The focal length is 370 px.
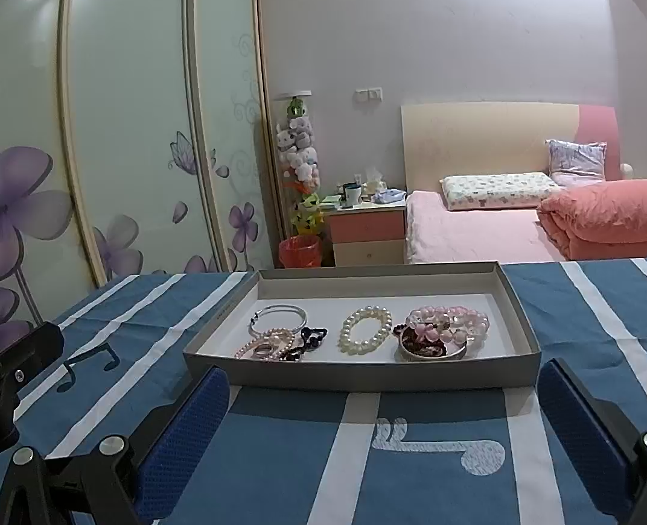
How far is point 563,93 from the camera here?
1.868 meters

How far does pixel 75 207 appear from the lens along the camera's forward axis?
90.9cm

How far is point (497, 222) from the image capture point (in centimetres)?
158.9

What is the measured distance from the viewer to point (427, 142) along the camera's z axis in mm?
2160

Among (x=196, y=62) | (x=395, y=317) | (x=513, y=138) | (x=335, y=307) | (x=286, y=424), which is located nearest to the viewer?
(x=286, y=424)

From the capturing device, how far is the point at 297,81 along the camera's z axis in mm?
2262

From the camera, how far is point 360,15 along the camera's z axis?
2.018 metres

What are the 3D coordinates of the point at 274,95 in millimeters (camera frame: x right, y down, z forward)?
(-362, -1114, 2323)

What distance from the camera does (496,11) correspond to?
179.6 cm

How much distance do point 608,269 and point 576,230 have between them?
804 millimetres

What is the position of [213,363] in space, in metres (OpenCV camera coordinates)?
(-0.105, 0.094, 0.332)

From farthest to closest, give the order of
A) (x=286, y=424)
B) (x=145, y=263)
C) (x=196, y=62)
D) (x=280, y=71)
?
(x=280, y=71) > (x=196, y=62) > (x=145, y=263) > (x=286, y=424)

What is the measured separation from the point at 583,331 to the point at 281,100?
2.260 meters

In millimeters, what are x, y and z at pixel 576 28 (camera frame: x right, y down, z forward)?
(1601, -1582, 1672)

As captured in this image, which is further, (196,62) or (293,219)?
(293,219)

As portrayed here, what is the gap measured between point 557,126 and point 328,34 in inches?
63.02

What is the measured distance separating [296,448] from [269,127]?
239.8 cm

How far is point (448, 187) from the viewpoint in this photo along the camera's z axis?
1952 millimetres

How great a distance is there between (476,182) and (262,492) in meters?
2.025

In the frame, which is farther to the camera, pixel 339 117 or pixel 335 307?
pixel 339 117

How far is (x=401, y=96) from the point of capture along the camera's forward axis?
2156 millimetres

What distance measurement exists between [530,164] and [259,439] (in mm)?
2332

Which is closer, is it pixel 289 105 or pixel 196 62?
pixel 196 62
